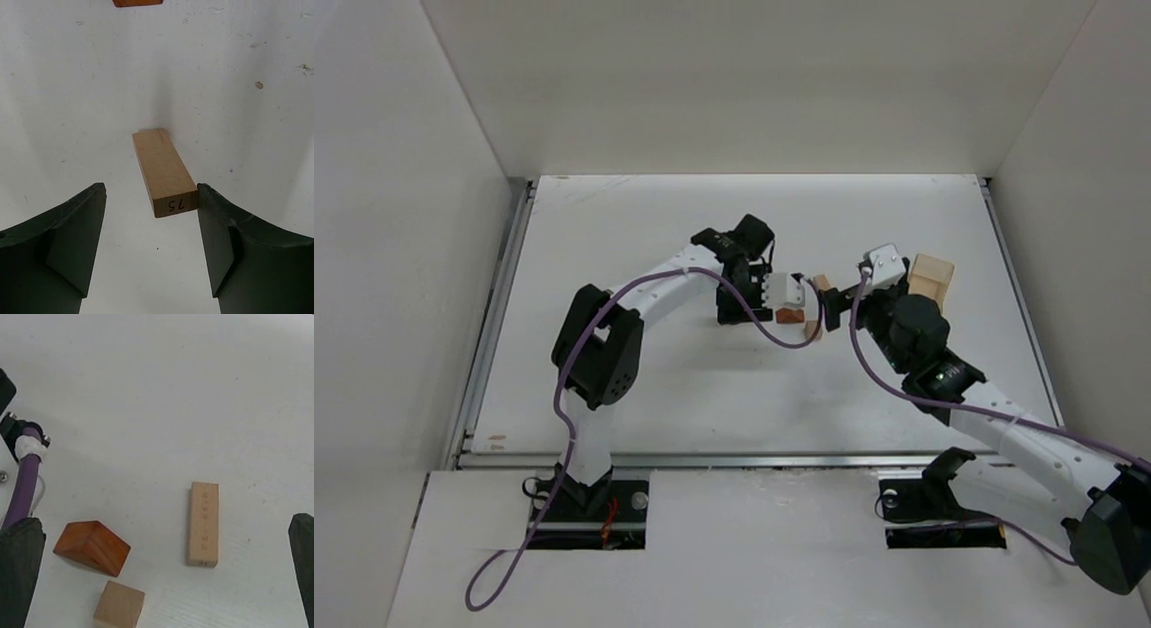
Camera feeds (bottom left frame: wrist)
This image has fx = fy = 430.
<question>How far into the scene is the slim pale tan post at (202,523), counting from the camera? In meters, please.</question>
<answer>0.373 meters</answer>
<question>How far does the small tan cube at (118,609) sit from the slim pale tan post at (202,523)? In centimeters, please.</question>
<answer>10.5 centimeters</answer>
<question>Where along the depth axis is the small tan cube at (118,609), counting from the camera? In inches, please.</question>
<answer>12.4 inches</answer>
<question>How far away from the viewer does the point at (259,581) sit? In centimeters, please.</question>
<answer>36.2 centimeters</answer>
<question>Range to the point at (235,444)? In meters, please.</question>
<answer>0.437 meters</answer>
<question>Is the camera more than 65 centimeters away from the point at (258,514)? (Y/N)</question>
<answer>N</answer>
